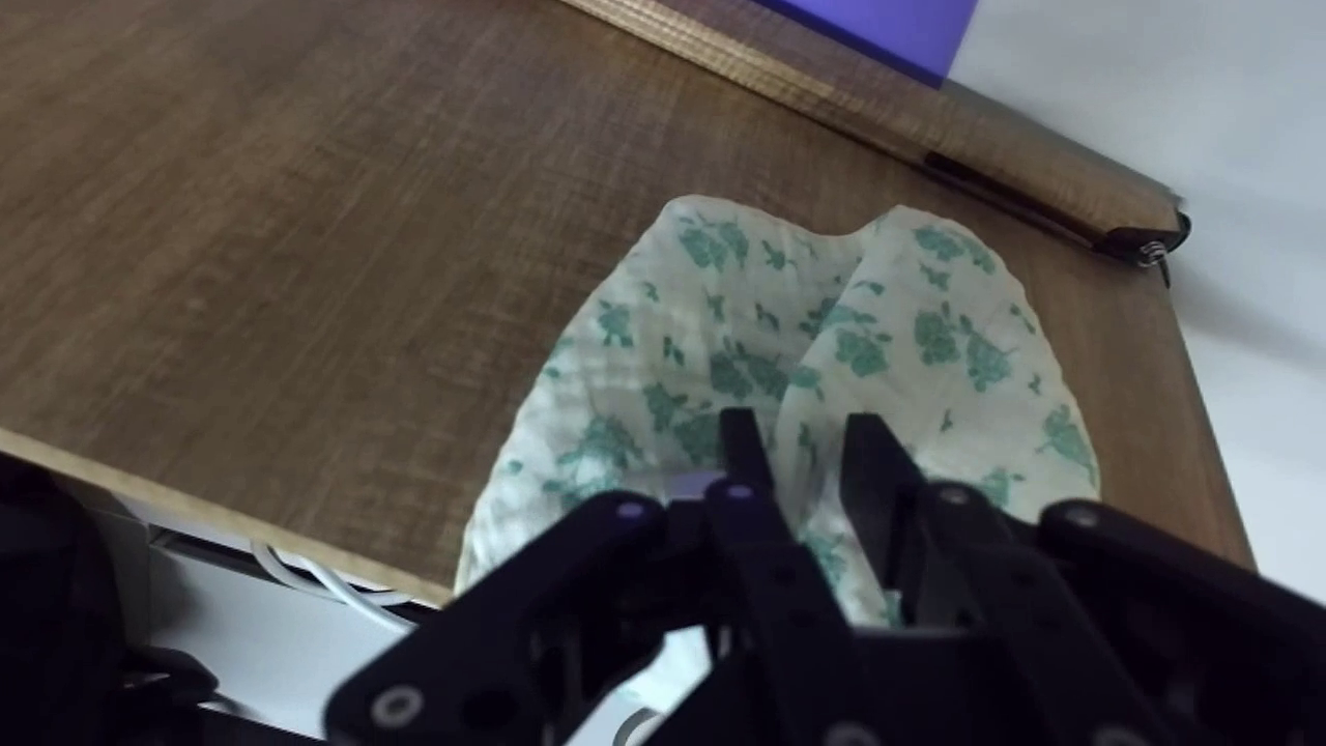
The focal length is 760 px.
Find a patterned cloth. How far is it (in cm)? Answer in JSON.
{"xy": [767, 317], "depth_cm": 20.5}
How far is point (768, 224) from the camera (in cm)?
22.4
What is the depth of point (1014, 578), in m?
0.097
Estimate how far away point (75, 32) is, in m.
0.200
